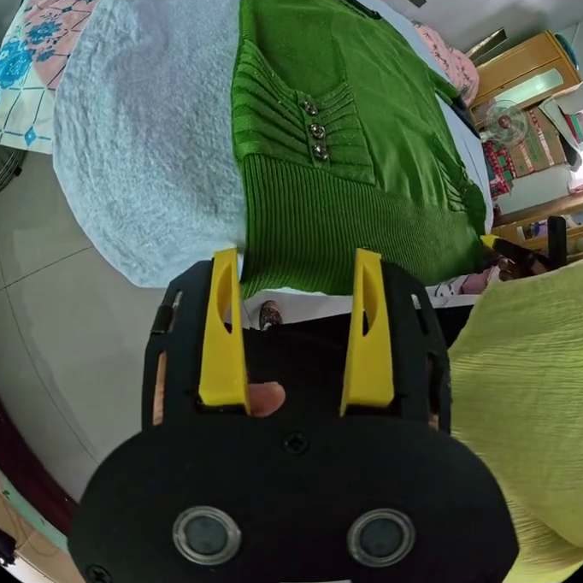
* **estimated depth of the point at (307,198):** 0.160 m
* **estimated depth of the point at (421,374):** 0.068 m
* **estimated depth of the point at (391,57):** 0.294 m
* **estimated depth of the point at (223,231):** 0.144 m
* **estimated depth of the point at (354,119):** 0.202 m
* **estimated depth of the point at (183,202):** 0.130 m
